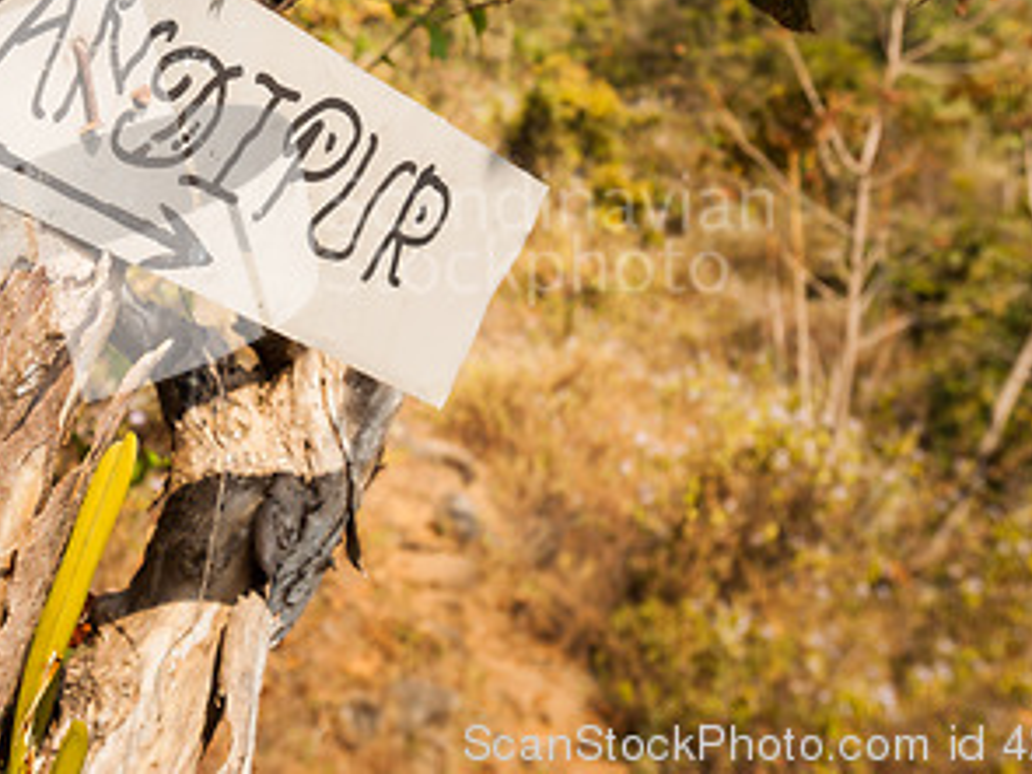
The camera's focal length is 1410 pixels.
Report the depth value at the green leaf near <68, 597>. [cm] around 58.3 centimeters
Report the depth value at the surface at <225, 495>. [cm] around 68.4 centimeters
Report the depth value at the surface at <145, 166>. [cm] around 58.0 centimeters
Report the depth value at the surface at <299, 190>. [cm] around 63.1 centimeters
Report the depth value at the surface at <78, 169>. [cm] around 56.1 centimeters
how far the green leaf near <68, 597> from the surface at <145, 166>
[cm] around 18.1 centimeters
